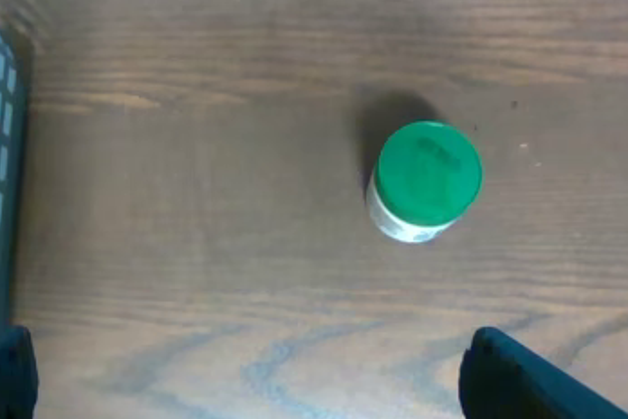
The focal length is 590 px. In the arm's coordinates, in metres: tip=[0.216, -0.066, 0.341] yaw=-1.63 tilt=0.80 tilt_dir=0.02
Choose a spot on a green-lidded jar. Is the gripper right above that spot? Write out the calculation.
Green-lidded jar: pixel (426, 172)
Going straight down, the gripper lands at: (281, 362)
Gap right in the image ≈ 0.096 m
Gap up in the image ≈ 0.115 m
Image right, in the arm's axes = (cos(yaw), sin(yaw)) = (cos(-1.63), sin(-1.63)) = (-0.059, -0.998)
Image up, in the arm's axes = (-sin(yaw), cos(yaw)) = (0.998, -0.059)
Move = gap right · image right + gap up · image up = 0.096 · (-0.059, -0.998) + 0.115 · (0.998, -0.059) = (0.109, -0.103) m
New position = tip + move = (0.216, -0.066) + (0.109, -0.103) = (0.325, -0.169) m
Distance to move = √(0.109² + (-0.103)²) = 0.150 m
Lined up (within 0.02 m)? 0.150 ≥ 0.02, so no
